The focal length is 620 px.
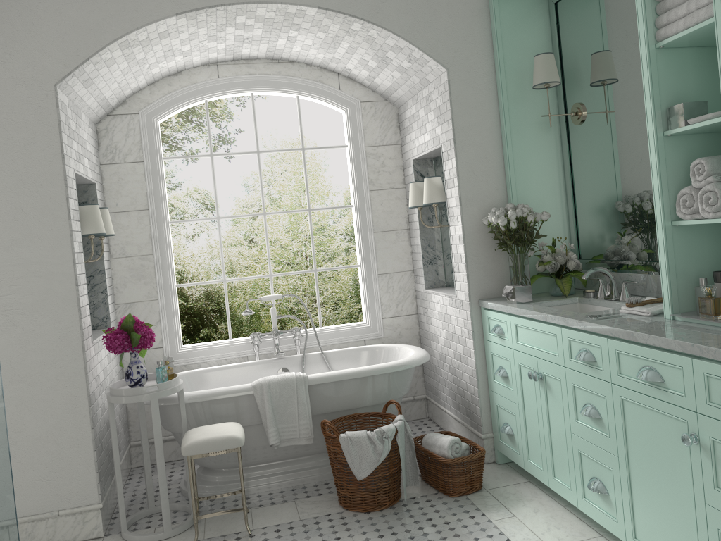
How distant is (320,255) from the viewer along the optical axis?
10.5 metres

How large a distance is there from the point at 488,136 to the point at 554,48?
0.77 metres

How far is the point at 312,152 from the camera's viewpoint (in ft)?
34.3

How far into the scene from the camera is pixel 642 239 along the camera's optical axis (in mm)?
3691

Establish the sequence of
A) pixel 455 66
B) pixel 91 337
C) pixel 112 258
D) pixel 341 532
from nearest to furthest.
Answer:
1. pixel 341 532
2. pixel 91 337
3. pixel 455 66
4. pixel 112 258

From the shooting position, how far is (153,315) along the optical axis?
5.01 m

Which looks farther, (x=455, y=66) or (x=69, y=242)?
(x=455, y=66)

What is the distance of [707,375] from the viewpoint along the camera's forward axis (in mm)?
2320

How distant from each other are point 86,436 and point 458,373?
2557 millimetres

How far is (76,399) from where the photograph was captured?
3.76 metres

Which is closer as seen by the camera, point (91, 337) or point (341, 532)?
point (341, 532)

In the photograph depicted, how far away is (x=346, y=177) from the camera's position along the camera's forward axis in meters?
10.6

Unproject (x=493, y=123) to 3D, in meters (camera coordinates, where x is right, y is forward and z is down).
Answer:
(0.93, 4.37, -0.84)

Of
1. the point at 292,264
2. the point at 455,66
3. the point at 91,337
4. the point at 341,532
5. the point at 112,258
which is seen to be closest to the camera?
the point at 341,532

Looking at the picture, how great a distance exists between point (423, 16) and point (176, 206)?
6687 mm

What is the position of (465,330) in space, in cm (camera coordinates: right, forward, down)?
(74, 444, 61)

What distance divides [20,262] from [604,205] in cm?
362

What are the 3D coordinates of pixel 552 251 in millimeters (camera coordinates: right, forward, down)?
(1272, 4136, 50)

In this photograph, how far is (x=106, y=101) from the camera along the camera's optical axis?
4.66 metres

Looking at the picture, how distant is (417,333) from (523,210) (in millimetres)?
1864

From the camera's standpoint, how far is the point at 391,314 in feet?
17.9

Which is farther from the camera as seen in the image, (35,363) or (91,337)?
(91,337)

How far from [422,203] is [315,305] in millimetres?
5783
